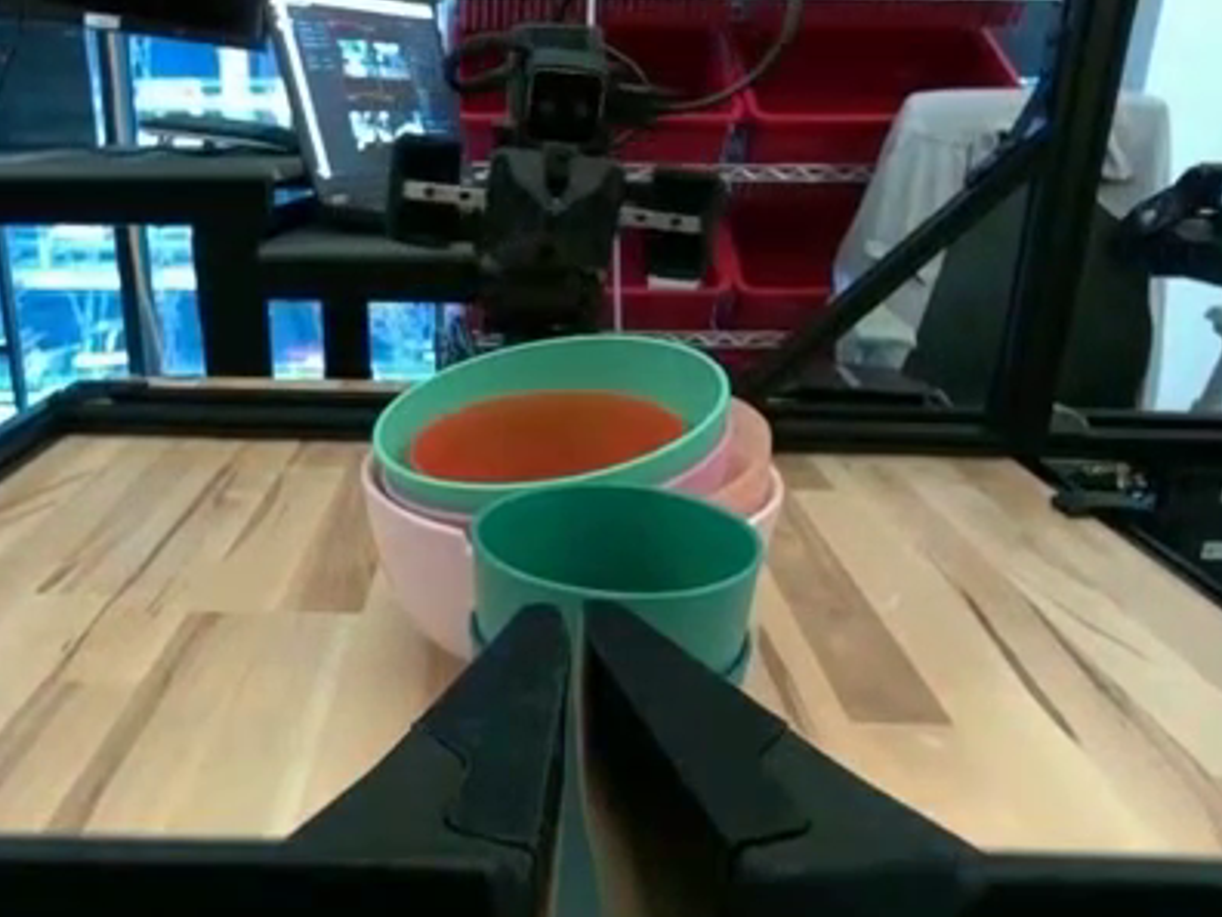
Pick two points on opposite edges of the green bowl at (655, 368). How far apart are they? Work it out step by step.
True span ≈ 15.1 cm
Edge pixels: (374, 447), (731, 393)
Span in pixels = √((731 − 374)² + (447 − 393)²) = 361 px
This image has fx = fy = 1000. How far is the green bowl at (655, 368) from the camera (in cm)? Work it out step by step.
Depth = focal length × true span ÷ span in pixels = 1000 × 15.1 ÷ 361 = 41.8 cm
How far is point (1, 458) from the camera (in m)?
0.696
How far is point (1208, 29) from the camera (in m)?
2.507
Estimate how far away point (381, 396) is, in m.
0.831
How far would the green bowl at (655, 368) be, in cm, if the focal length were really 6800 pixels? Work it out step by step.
Depth = focal length × true span ÷ span in pixels = 6800 × 15.1 ÷ 361 = 284.4 cm
